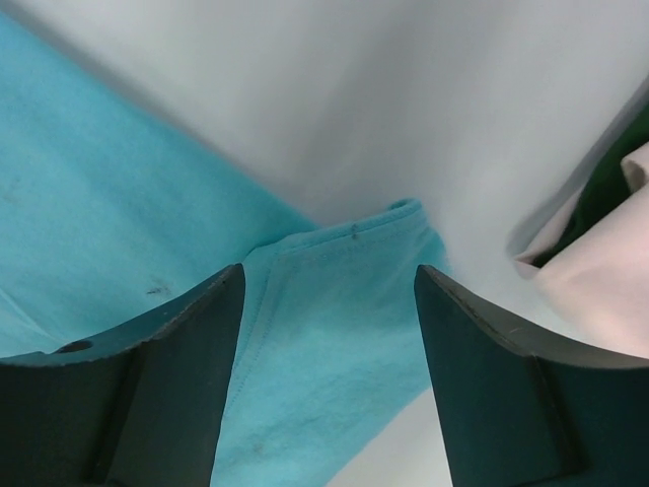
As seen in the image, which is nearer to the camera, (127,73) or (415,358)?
(127,73)

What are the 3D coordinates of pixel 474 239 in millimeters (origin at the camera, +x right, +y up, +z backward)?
(69, 2, -183)

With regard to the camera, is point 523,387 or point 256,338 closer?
point 523,387

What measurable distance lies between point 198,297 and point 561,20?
170 mm

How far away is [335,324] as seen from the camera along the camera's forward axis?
0.17 meters

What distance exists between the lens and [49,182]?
0.464 feet

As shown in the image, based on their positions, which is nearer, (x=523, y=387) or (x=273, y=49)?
(x=523, y=387)

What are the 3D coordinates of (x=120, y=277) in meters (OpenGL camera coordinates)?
(-0.075, -0.012, -0.152)

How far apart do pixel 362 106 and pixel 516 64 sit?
64mm

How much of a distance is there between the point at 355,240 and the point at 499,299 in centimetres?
8.7

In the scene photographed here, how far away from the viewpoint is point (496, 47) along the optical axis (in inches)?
6.23

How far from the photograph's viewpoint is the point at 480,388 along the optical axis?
8.8 cm

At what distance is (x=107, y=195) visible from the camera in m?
0.14

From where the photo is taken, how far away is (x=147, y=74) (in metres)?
0.14

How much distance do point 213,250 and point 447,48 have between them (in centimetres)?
11.8

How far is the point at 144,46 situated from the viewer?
140mm

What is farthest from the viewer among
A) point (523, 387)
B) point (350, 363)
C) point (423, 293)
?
point (350, 363)

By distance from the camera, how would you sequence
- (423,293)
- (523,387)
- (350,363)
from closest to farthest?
(523,387)
(423,293)
(350,363)

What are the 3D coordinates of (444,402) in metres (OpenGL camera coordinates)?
(0.035, -0.044, -0.114)

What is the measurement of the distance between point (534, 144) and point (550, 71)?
0.094 feet

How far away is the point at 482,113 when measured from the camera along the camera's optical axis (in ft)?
0.54

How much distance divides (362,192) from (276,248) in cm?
4.2

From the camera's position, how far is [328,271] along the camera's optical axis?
159 mm
